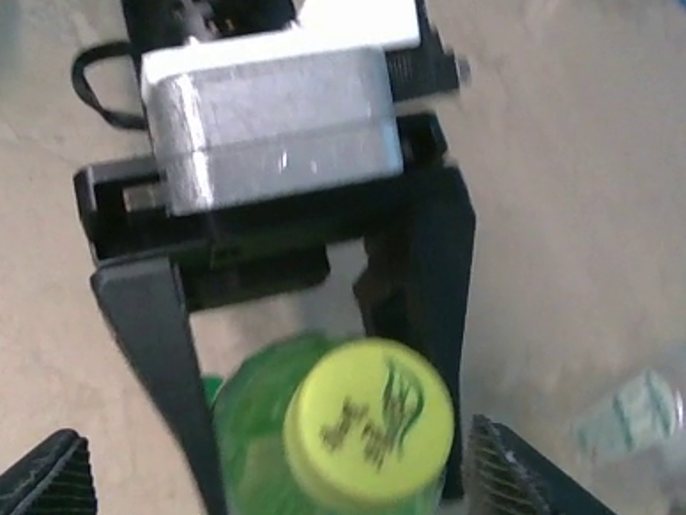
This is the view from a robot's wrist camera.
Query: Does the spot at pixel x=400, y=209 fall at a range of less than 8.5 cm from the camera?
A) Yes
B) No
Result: B)
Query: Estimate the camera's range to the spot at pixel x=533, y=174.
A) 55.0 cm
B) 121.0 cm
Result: A)
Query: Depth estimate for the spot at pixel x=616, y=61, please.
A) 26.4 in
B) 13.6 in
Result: A)
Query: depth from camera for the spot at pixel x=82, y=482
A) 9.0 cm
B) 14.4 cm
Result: A)
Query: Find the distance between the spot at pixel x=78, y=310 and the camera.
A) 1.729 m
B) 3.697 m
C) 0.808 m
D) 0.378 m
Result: D)
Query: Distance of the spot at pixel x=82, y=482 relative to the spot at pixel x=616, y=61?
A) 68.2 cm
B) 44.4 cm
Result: A)
